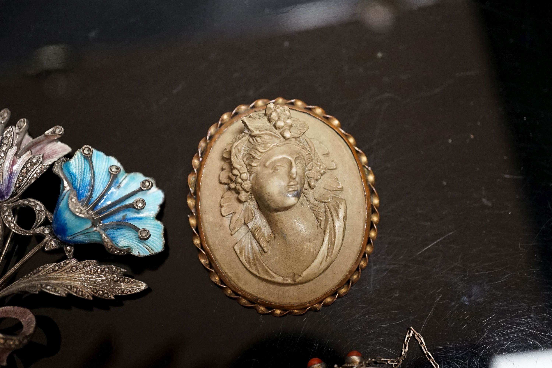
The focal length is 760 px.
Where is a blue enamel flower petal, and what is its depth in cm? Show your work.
Pixel: (107, 205)
Edges: (53, 168), (163, 244)
Span in the image = √((163 − 53)² + (244 − 168)²) = 134 px
Physical span ≈ 3.1 cm
Distance = focal length × physical span ÷ span in the image = 760 × 3.1 ÷ 134 = 17.6 cm
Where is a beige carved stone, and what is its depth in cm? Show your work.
Pixel: (282, 206)
Edges: (267, 105), (297, 305)
Span in the image = √((297 − 267)² + (305 − 105)²) = 202 px
Physical span ≈ 4.7 cm
Distance = focal length × physical span ÷ span in the image = 760 × 4.7 ÷ 202 = 17.7 cm
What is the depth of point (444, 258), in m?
0.189
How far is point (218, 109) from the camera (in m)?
0.196
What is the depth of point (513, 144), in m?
0.198
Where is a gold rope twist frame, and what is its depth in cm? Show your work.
Pixel: (195, 223)
Edges: (246, 105), (317, 309)
Span in the image = √((317 − 246)² + (309 − 105)²) = 216 px
Physical span ≈ 5.2 cm
Distance = focal length × physical span ÷ span in the image = 760 × 5.2 ÷ 216 = 18.3 cm
